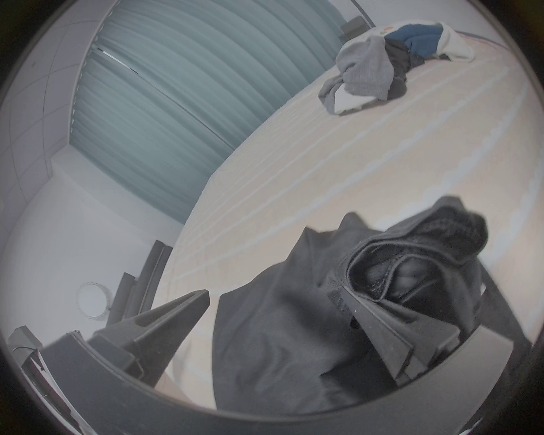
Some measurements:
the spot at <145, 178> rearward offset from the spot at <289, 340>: 1515 millimetres
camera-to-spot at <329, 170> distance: 209 millimetres
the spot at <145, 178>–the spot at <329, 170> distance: 2363 millimetres
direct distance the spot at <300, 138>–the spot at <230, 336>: 419 millimetres
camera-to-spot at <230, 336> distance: 146 millimetres
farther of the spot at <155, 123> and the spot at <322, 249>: The spot at <155, 123>
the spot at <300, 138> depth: 347 millimetres
